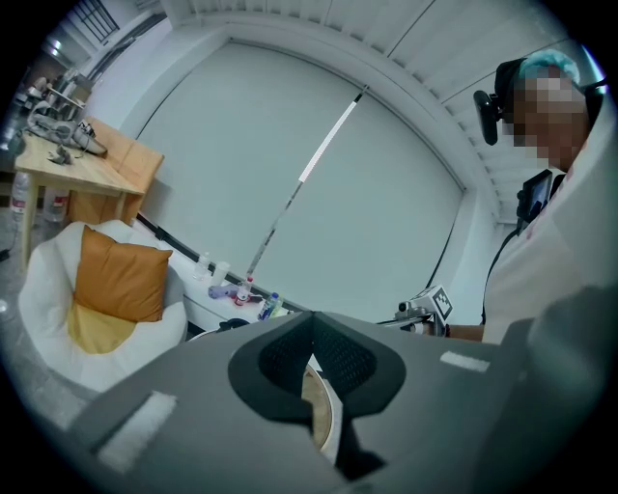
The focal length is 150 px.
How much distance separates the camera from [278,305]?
0.909 metres

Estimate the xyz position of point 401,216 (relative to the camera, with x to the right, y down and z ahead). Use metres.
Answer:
(0.818, -0.245, 1.205)

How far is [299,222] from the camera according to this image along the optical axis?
1044 mm

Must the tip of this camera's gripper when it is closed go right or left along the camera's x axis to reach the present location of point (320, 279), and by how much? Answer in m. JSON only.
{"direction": "right", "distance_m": 0.057}

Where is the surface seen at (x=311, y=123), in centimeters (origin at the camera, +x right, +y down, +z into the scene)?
(-0.4, -96.9, 97.7)

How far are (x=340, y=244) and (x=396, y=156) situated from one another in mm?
999

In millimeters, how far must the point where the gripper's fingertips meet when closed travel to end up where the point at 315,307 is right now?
1142

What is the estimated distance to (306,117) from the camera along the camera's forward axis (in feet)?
3.163

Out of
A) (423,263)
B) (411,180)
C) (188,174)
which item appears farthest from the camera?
(423,263)

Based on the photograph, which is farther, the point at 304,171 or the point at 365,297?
the point at 365,297

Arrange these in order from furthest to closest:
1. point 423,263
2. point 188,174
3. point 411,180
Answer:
point 423,263
point 411,180
point 188,174

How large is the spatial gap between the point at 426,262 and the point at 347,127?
5.115 feet

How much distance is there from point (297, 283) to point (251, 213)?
2.032 ft

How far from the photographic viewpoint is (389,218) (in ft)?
3.876

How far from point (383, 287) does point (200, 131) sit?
6.881 ft

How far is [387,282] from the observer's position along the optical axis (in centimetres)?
126.0

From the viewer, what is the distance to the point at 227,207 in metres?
0.945

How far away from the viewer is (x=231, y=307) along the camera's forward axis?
805 mm

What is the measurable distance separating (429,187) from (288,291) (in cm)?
173.1

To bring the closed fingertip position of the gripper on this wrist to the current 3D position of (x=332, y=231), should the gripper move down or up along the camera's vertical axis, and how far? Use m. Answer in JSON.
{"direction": "up", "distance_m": 0.146}

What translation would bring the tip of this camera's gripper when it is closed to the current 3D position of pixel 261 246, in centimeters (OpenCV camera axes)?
(-37.2, -3.0, 90.6)

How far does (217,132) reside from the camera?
0.860m

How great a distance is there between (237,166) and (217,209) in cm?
34.7

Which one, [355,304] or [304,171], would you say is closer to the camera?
[304,171]

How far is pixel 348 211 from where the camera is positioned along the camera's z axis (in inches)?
43.40

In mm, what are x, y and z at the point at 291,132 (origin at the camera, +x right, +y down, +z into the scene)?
(-160, -854, 960)
